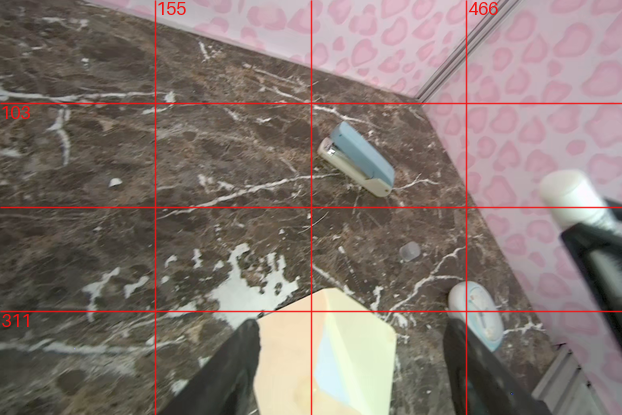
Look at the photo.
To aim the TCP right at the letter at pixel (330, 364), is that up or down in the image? down
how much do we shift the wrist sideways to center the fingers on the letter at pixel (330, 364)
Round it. left: 0.02 meters
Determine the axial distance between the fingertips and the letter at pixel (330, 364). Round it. 0.13 meters
